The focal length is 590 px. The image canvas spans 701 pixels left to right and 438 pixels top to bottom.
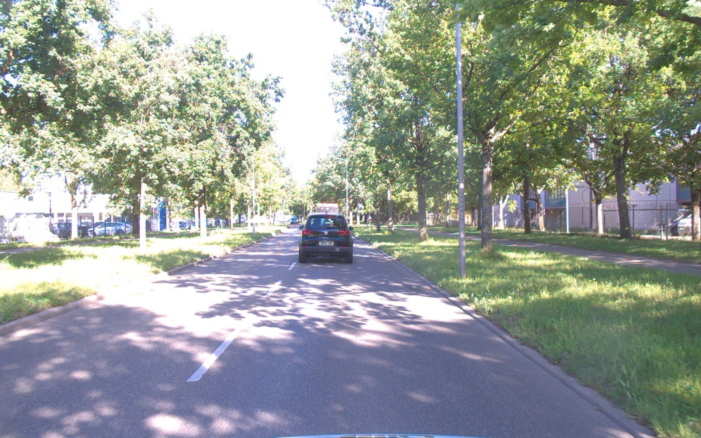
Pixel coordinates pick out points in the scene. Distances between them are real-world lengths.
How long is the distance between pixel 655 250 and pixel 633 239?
17.6 feet

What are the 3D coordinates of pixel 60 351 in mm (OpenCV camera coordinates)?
(-3635, 1596, 7246)

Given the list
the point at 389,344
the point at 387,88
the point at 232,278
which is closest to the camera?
the point at 389,344

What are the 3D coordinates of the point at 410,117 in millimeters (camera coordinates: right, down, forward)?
(2523, -4341, 27488)

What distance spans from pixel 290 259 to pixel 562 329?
604 inches

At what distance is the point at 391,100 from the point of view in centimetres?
2797

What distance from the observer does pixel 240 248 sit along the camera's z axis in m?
30.8

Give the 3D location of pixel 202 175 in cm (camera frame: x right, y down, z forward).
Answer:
(-953, -234, 3658)

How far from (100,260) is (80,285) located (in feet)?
28.3

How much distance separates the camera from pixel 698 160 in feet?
83.1

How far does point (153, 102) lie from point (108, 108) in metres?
8.99

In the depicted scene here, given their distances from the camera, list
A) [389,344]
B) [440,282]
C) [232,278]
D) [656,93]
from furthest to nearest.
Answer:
[656,93], [232,278], [440,282], [389,344]

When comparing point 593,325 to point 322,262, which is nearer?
point 593,325

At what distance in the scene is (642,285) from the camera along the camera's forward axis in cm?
1120

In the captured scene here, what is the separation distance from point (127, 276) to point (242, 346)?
29.1ft

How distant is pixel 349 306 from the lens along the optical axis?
33.9 ft

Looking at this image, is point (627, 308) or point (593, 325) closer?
point (593, 325)

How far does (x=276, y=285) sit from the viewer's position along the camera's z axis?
1346cm

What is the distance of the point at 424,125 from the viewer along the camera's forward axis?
31.6m

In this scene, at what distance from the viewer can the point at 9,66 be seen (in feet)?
41.7

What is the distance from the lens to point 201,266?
65.8 feet

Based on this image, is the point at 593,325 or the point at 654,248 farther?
the point at 654,248

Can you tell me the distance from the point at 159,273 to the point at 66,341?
8.77m
